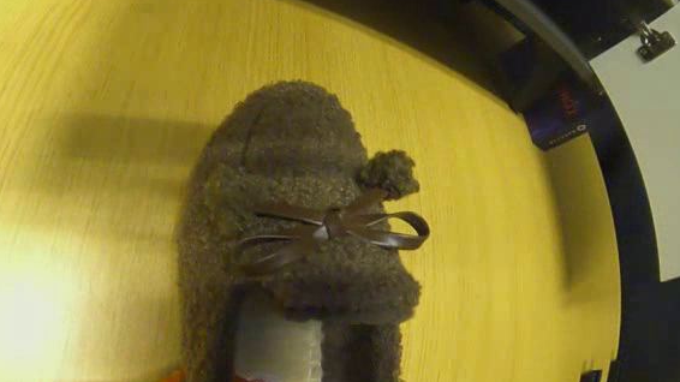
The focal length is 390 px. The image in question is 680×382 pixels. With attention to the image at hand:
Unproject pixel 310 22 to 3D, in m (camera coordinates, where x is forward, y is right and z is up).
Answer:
(0.302, -0.014, 0.163)

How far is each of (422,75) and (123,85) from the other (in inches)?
10.66

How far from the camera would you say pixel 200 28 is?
234mm

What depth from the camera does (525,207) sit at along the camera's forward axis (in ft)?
1.211

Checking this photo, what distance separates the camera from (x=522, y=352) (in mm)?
291

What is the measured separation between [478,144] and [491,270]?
0.135 meters

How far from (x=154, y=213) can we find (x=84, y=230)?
0.035m

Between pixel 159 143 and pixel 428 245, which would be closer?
pixel 159 143

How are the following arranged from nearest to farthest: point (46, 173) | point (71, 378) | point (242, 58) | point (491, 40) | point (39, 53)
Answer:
point (71, 378)
point (46, 173)
point (39, 53)
point (242, 58)
point (491, 40)

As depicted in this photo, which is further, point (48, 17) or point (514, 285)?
point (514, 285)

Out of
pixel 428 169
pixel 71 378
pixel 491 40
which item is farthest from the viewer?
pixel 491 40

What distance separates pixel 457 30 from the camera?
0.481 meters

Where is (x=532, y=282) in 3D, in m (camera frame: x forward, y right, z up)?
(0.331, 0.194, -0.090)

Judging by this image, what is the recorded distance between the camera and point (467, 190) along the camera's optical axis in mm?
315

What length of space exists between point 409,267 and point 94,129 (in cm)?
20.9

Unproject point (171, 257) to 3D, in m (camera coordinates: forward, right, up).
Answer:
(0.161, -0.076, -0.035)

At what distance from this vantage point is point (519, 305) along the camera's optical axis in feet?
1.005

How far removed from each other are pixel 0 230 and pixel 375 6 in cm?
41.1

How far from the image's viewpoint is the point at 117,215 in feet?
0.507

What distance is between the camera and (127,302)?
141mm

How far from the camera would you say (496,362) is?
26.7 cm

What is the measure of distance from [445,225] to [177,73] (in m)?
0.217

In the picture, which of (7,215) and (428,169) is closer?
(7,215)
